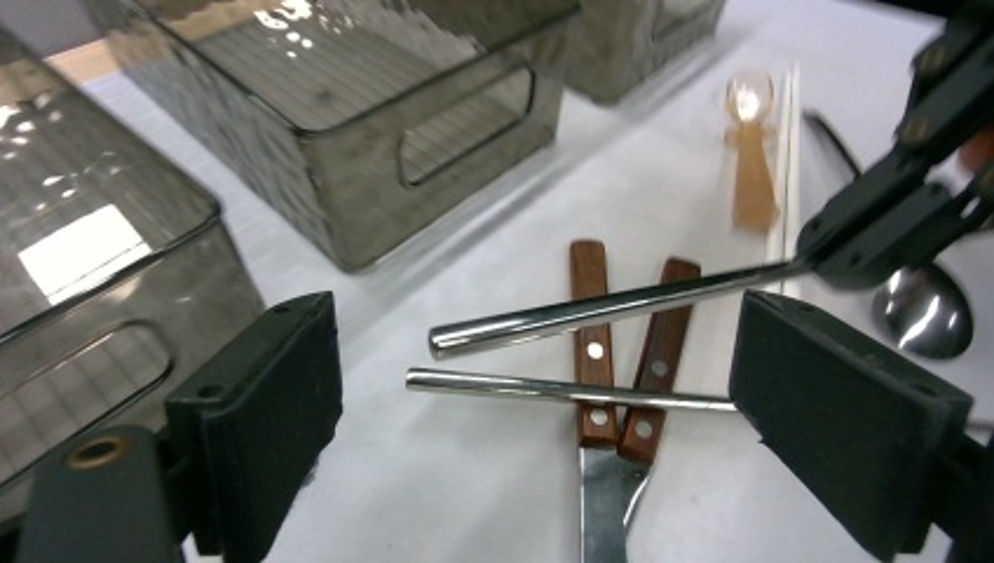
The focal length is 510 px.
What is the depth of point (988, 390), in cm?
20.5
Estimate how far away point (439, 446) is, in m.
0.18
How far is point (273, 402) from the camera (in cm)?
7.1
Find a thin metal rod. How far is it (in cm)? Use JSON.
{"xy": [477, 334], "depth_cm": 15.7}
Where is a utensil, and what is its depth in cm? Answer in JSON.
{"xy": [615, 453], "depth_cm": 17.7}
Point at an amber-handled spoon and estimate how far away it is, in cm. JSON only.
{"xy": [751, 85], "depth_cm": 34.2}
